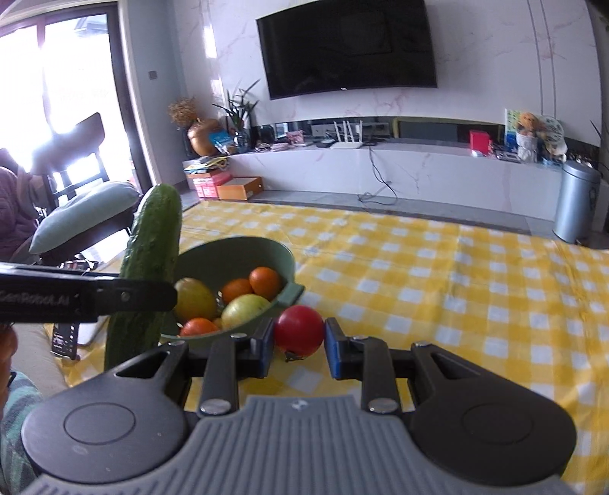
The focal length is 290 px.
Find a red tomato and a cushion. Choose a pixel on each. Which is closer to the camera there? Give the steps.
Red tomato: at (298, 330), depth ≈ 13.5 cm
Cushion: at (83, 213), depth ≈ 75.5 cm
Compare the depths: 13.5 < 75.5
Answer: red tomato
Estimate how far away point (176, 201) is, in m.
0.185
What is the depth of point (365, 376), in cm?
7.2
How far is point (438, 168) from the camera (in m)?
1.440
